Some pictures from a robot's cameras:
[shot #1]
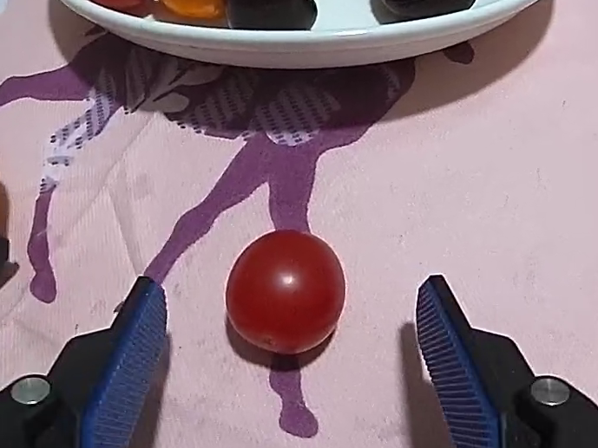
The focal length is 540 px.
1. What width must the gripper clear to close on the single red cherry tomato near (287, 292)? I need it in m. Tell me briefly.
That'd be about 0.029 metres.
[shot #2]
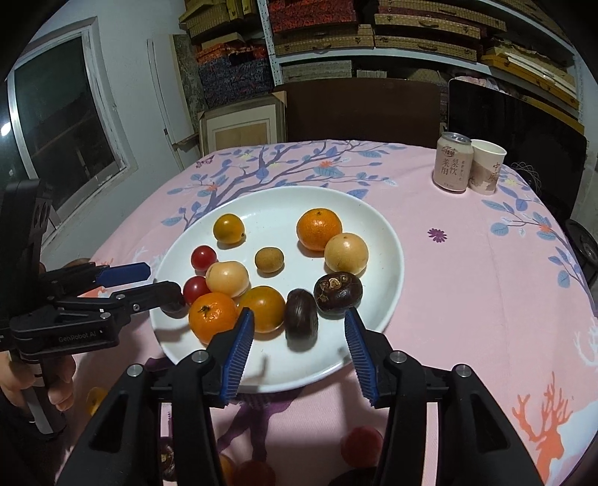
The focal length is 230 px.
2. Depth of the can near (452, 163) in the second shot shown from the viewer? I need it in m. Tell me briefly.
0.280 metres.
